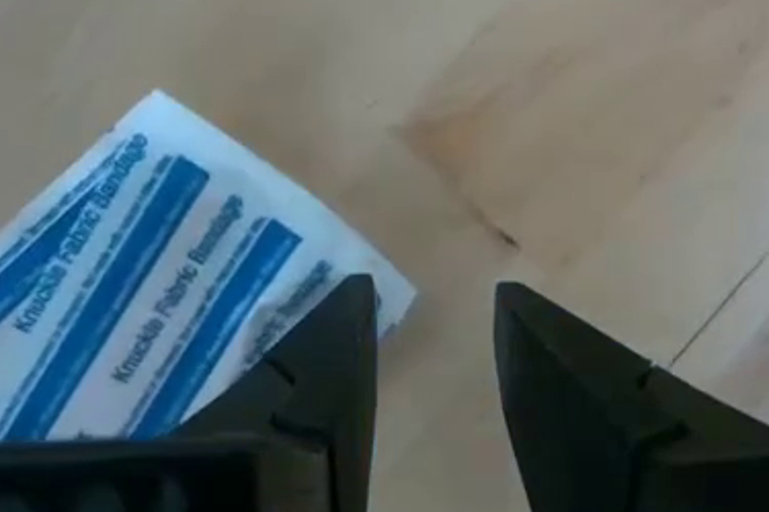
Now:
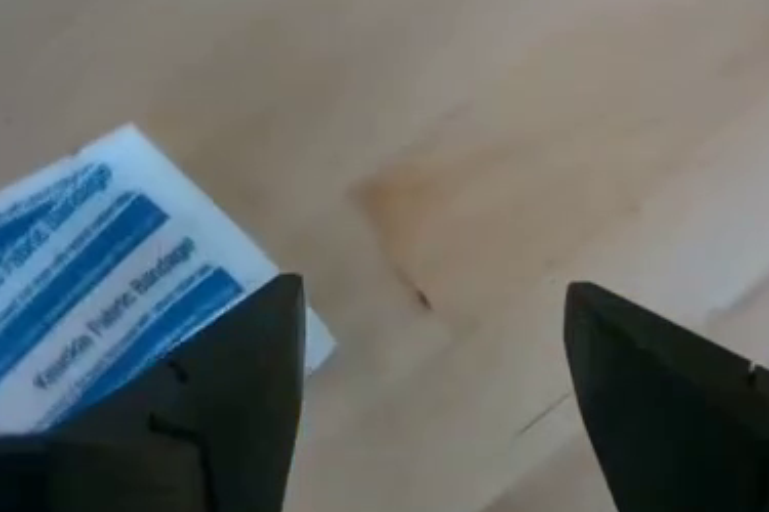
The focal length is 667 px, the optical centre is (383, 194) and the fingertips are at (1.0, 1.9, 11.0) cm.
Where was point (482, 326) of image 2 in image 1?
[578, 259]
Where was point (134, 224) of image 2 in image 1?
[180, 188]
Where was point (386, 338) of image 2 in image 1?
[473, 285]
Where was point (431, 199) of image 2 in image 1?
[488, 124]
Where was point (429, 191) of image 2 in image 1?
[483, 116]
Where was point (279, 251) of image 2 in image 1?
[337, 199]
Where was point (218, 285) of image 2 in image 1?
[276, 240]
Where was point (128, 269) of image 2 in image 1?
[183, 239]
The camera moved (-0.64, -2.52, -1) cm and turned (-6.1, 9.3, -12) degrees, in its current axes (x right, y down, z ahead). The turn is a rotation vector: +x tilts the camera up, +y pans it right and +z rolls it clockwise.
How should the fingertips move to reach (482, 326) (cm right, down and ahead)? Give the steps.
In image 1: (578, 259)
Lens distortion: small
With the camera's turn undone = (578, 259) rotated by (6.1, -9.3, 12) degrees = (455, 214)
Shift in y = 214 - 326 = -112 px
Pixels from centre = 214 - 194 = 20 px
Depth = (focal length * move down - pixels from centre * move ahead) / shift = (667 * (-2.52) - 20 * (-1)) / (-112) = (-1680.84 - (-20)) / (-112) = -1660.84 / (-112) = 14.8 cm
Right of the camera = (x - centre x) * depth / focal length = (482 - 383) * 14.8 / 667 = 2.2 cm
Down from the camera = (y - centre y) * depth / focal length = (326 - 194) * 14.8 / 667 = 2.9 cm
Offset = (right, down, depth) - fingertips = (2.2, 2.9, 14.8) - (1.0, 1.9, 11.0) = (1.2, 1.0, 3.8) cm
Between the fingers? no
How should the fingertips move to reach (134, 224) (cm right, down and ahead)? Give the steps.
In image 1: (180, 188)
Lens distortion: small
With the camera's turn undone = (180, 188) rotated by (6.1, -9.3, 12) degrees = (66, 57)
Shift in y = 57 - 224 = -167 px
Pixels from centre = 57 - 194 = -137 px
Depth = (focal length * move down - pixels from centre * move ahead) / shift = (667 * (-2.52) - (-137) * (-1)) / (-167) = (-1680.84 - 137) / (-167) = -1817.84 / (-167) = 10.9 cm
Right of the camera = (x - centre x) * depth / focal length = (134 - 383) * 10.9 / 667 = -4.1 cm
Down from the camera = (y - centre y) * depth / focal length = (224 - 194) * 10.9 / 667 = 0.5 cm
Offset = (right, down, depth) - fingertips = (-4.1, 0.5, 10.9) - (1.0, 1.9, 11.0) = (-5.1, -1.4, -0.1) cm
Between the fingers? no
